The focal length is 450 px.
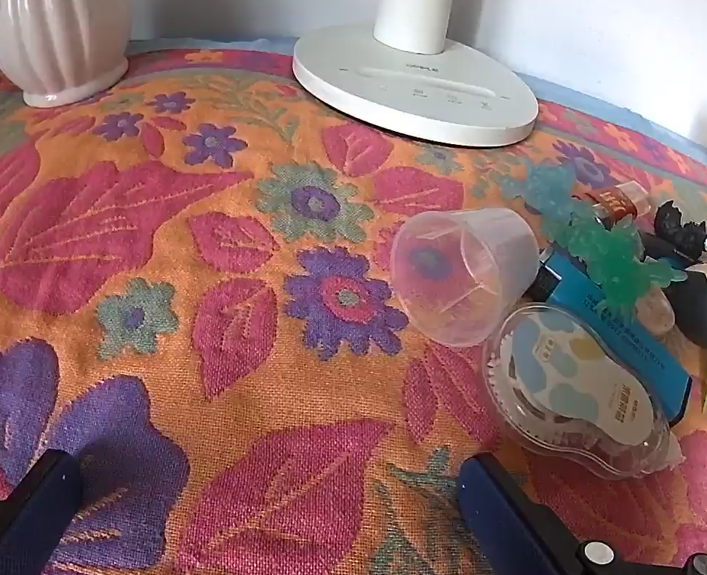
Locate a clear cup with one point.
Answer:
[464, 285]

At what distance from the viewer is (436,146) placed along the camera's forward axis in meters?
0.219

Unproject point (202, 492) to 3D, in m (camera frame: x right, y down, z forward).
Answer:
(-0.035, 0.050, 0.096)

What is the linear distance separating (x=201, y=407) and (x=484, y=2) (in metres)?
0.384

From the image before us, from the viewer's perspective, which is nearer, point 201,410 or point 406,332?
point 201,410

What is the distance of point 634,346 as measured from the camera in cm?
13.8

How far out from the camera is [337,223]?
16.6 centimetres

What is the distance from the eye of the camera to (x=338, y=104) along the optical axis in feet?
0.722

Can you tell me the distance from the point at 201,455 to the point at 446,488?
0.065m

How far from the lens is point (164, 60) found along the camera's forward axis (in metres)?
0.254

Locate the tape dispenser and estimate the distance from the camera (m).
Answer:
(577, 394), 0.116 m

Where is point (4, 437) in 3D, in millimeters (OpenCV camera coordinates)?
(-93, 40, 89)

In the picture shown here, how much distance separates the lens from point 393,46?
271 millimetres

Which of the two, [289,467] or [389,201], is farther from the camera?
[389,201]

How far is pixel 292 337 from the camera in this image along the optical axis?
0.130 m

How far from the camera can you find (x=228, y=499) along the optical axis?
96 millimetres

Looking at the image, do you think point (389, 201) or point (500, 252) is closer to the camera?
point (500, 252)

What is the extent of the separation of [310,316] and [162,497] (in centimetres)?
6.9

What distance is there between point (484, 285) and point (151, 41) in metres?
0.299
